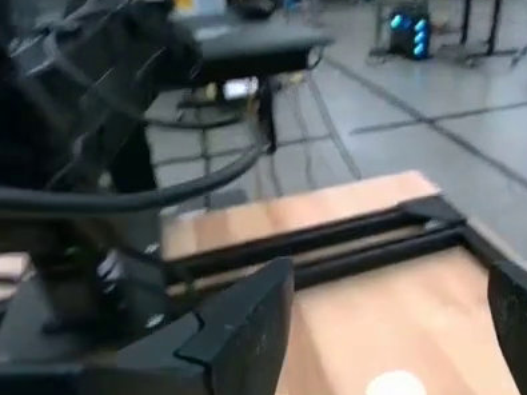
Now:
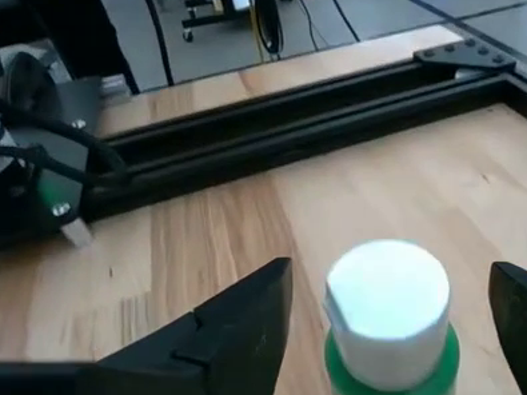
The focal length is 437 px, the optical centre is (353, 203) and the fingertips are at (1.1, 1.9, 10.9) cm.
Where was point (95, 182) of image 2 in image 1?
[172, 295]
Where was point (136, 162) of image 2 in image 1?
[199, 276]
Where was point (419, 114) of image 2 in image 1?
[400, 255]
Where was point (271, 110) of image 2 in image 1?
[293, 244]
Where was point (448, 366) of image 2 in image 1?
out of view
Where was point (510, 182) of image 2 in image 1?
[462, 311]
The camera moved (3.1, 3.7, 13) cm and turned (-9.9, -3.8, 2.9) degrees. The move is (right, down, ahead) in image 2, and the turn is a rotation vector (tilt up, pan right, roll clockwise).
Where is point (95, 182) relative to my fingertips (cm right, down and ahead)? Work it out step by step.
Same point in image 1: (172, 295)
Lens distortion: small
Without the rotation = (172, 295) rotated by (9.9, 3.8, -2.9) degrees = (211, 225)
Disparity in x = 211 - 95 = 116 px
Pixels from centre = 211 - 353 = -142 px
Depth = (focal length * move right - pixels from centre * move ahead) / disparity = (437 * 3.1 - (-142) * 13) / 116 = (1354.7 - (-1846)) / 116 = 3200.7 / 116 = 27.6 cm
Right of the camera ~ -16.5 cm
Down from the camera ~ -1.4 cm
Offset = (right, down, depth) - fingertips = (-16.5, -1.4, 27.6) - (1.1, 1.9, 10.9) = (-17.6, -3.3, 16.7) cm
Between the fingers? no
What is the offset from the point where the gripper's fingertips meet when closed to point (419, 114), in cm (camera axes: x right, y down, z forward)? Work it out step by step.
Same point in image 1: (400, 255)
Lens distortion: small
Without the rotation = (400, 255) rotated by (9.9, 3.8, -2.9) degrees = (430, 176)
Disparity in y = 176 - 114 = 62 px
Pixels from centre = 176 - 203 = -27 px
Depth = (focal length * move down - pixels from centre * move ahead) / disparity = (437 * 3.7 - (-27) * 13) / 62 = (1616.9 - (-351)) / 62 = 1967.9 / 62 = 31.7 cm
Right of the camera = (x - centre x) * depth / focal length = (419 - 353) * 31.7 / 437 = 4.8 cm
Down from the camera = (y - centre y) * depth / focal length = (114 - 203) * 31.7 / 437 = -6.5 cm
Offset = (right, down, depth) - fingertips = (4.8, -6.5, 31.7) - (1.1, 1.9, 10.9) = (3.7, -8.4, 20.8) cm
Between the fingers? no
